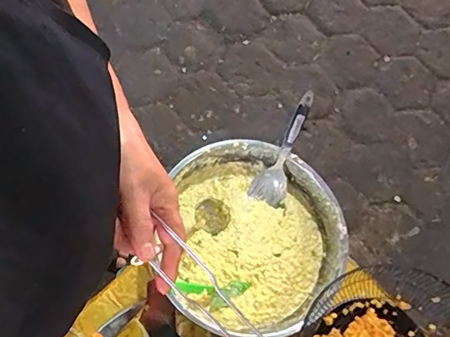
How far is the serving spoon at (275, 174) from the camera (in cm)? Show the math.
Edges: (313, 93), (254, 199)
Actual size parallel to the image plane ≈ 24.4 cm
Size in the image = sqrt((313 - 254)^2 + (199 - 93)^2) = 121 px
Focal length ≈ 460 px
Distance from the camera = focal length * actual size / size in the image = 460 * 24.4 / 121 = 92.8 cm
